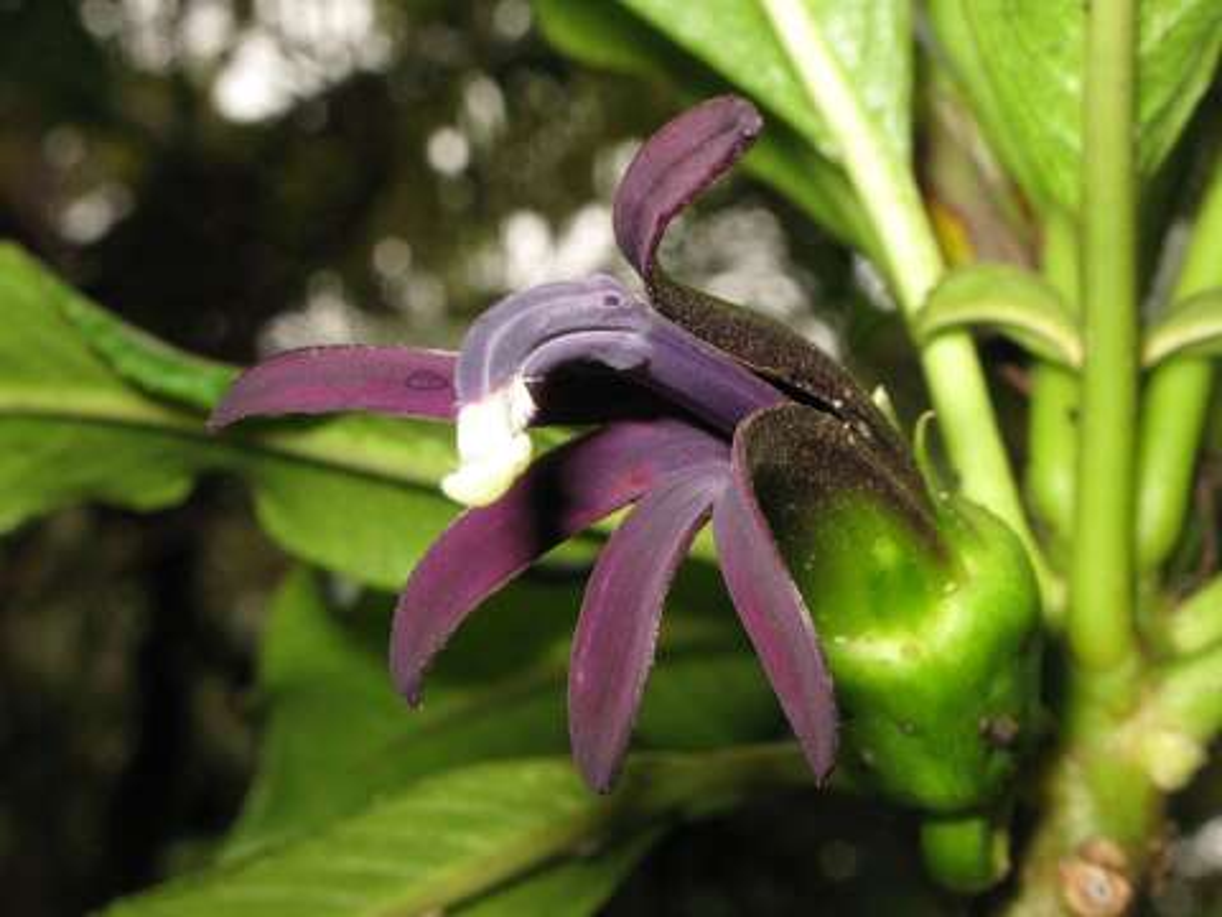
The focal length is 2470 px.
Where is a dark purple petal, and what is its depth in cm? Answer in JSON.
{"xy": [701, 312], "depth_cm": 17.5}
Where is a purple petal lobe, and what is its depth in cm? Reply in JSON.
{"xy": [775, 617], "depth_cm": 16.5}
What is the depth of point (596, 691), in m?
0.174
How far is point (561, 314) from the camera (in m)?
0.179
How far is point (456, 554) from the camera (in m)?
0.186
